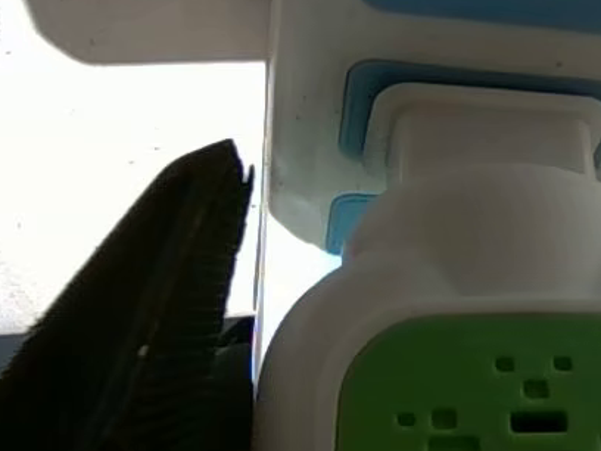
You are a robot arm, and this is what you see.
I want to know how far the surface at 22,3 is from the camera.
About 0.154 metres.

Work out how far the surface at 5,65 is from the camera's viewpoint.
It's 0.166 metres away.

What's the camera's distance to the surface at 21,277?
0.223 metres.

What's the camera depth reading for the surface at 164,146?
That's 0.181 metres.

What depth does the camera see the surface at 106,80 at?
Its depth is about 0.167 metres.

